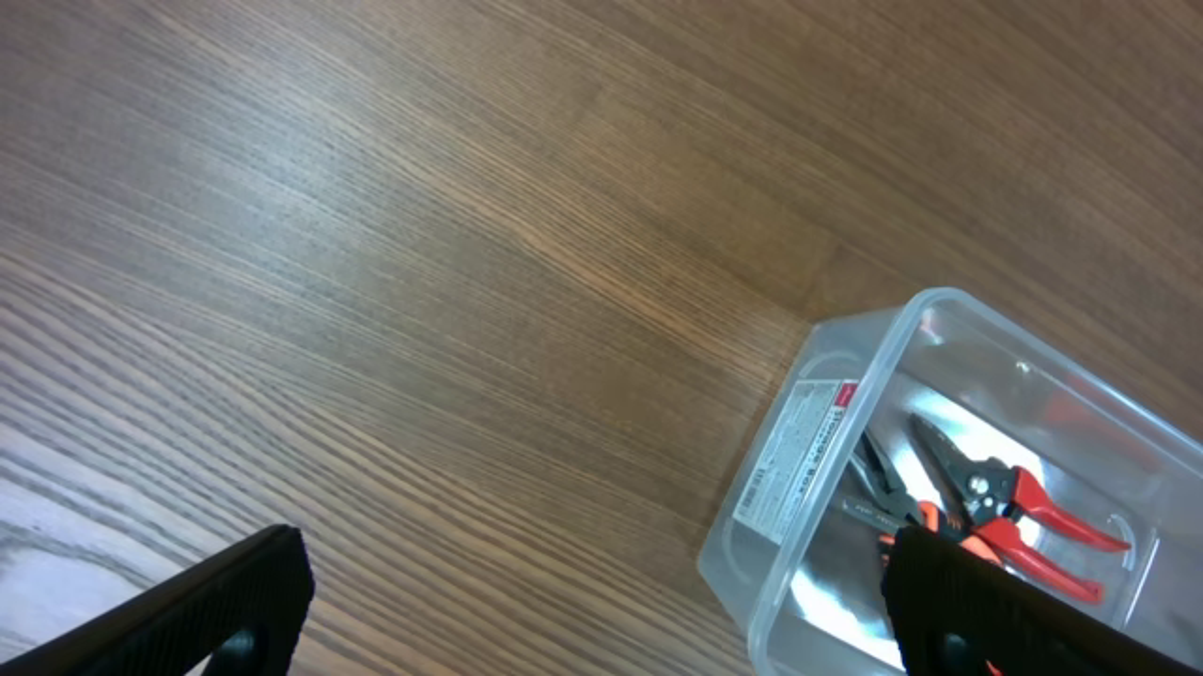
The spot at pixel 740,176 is 0 millimeters above the table.
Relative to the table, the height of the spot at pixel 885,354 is 101 millimeters.
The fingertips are 230 millimeters off the table.
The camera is 324 millimeters above the table.
